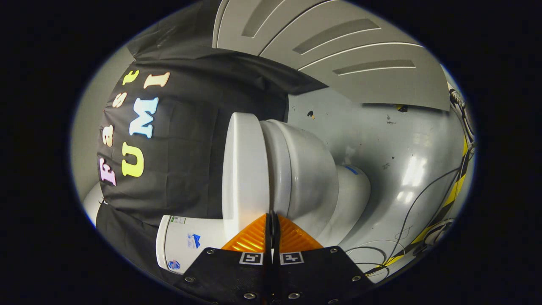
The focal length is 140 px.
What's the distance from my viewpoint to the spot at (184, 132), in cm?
82.8 centimetres
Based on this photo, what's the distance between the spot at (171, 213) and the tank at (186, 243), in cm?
86.7 centimetres
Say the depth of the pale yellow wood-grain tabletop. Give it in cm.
I don't see a pale yellow wood-grain tabletop.
